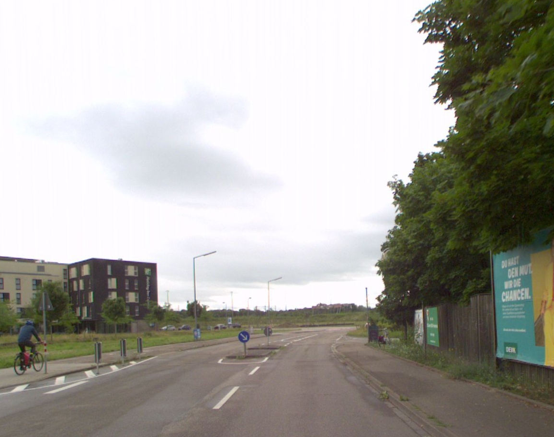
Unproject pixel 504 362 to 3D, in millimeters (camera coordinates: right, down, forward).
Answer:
(4944, 3074, 9563)

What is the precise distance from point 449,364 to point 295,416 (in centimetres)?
719

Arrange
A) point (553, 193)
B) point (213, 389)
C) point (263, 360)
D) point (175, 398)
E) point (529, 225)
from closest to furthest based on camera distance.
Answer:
point (553, 193) < point (529, 225) < point (175, 398) < point (213, 389) < point (263, 360)

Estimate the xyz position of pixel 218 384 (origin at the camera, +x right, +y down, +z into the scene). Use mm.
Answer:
(-1570, 4343, 11745)

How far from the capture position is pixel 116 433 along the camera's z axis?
636cm

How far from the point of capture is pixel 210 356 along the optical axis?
24.0 m

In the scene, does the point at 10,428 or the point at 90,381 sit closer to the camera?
the point at 10,428

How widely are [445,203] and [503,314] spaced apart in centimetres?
480

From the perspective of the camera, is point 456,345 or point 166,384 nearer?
point 166,384

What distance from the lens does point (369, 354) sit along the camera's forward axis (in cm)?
2053

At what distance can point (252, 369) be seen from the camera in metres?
16.0

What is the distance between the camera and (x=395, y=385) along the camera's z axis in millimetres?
9950

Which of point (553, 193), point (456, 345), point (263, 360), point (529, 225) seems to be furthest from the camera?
point (263, 360)

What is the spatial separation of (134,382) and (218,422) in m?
7.09

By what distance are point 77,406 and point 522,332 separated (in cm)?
930

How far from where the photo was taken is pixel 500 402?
287 inches

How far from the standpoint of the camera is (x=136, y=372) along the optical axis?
1645 centimetres

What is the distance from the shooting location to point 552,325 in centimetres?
800

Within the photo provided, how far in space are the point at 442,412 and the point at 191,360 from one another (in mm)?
16560

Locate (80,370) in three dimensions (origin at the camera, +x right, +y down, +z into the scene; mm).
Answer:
(-7545, 5781, 17156)

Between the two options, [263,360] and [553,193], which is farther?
[263,360]

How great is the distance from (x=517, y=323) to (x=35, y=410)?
32.6 feet

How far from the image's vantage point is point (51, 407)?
912 centimetres
